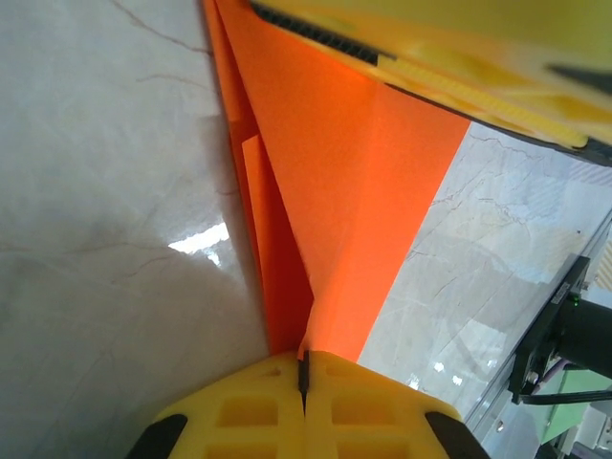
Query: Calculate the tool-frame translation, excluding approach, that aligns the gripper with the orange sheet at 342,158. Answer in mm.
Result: Aligning the claw with the orange sheet at 342,158 in the gripper's frame takes 8 millimeters to the right and 51 millimeters up.
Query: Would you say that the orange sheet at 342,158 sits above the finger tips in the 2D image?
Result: Yes.
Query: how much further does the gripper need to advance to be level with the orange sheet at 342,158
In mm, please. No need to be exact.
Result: About 9 millimeters along the axis.
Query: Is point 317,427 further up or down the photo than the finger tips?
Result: Point 317,427 is further down in the photo.
